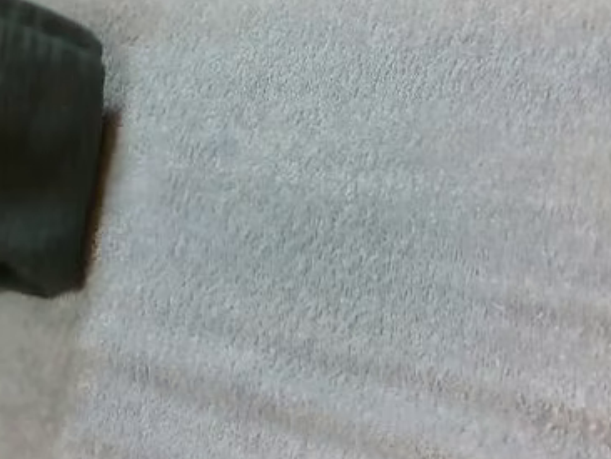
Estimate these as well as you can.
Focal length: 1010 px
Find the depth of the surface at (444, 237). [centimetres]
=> Around 45.5 cm.
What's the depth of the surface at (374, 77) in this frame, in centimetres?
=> That's 51.1 cm.
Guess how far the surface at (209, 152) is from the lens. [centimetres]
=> Around 55.4 cm.
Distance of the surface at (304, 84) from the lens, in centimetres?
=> Depth: 53.5 cm.
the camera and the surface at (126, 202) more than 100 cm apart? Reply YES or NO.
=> NO
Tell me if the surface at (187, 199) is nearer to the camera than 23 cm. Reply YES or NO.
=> NO
